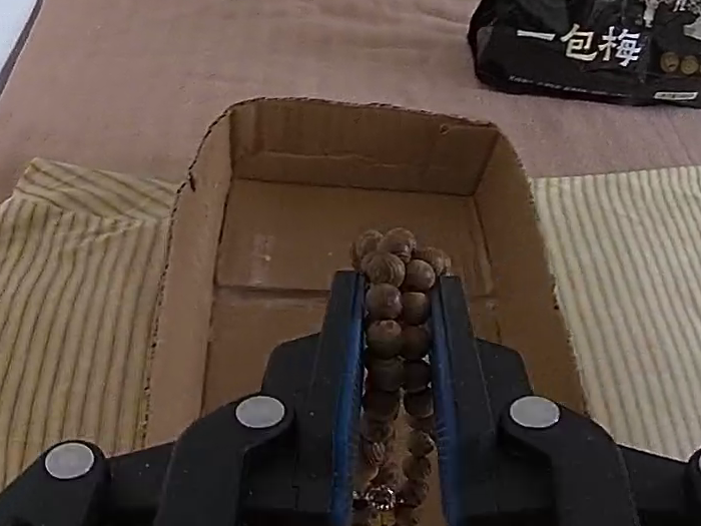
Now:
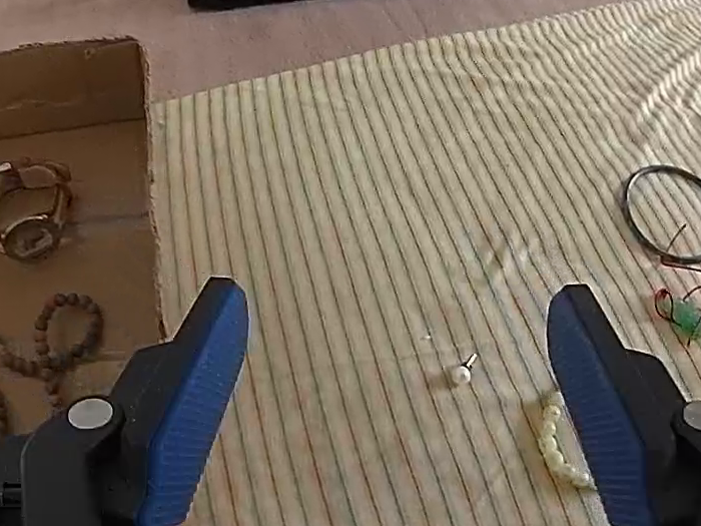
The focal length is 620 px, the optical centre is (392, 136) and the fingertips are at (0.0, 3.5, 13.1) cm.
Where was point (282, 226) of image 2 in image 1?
[602, 325]
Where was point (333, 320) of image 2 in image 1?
[649, 414]
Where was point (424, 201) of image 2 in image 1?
out of view
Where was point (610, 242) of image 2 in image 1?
out of view
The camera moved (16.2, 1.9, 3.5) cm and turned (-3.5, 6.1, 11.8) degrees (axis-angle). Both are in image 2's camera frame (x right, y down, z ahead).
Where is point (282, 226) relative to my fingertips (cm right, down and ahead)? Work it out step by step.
In image 1: (602, 325)
Lens distortion: too large to triangulate
Depth ≈ 31.7 cm
Right of the camera = (x − centre x) × depth / focal length = (282 − 392) × 31.7 / 620 = -5.6 cm
Down from the camera = (y − centre y) × depth / focal length = (226 − 136) × 31.7 / 620 = 4.6 cm
Offset = (right, down, depth) − fingertips = (-5.6, 4.6, 31.7) − (0.0, 3.5, 13.1) = (-5.6, 1.1, 18.6) cm
Would closing now pinch that exact spot? no
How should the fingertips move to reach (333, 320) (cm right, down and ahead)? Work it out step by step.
In image 1: (649, 414)
Lens distortion: too large to triangulate
Depth ≈ 28.0 cm
Right of the camera ≈ -2.7 cm
Down from the camera ≈ 8.6 cm
Offset = (right, down, depth) − fingertips = (-2.7, 8.6, 28.0) − (0.0, 3.5, 13.1) = (-2.7, 5.1, 14.9) cm
Would closing now pinch that exact spot? no
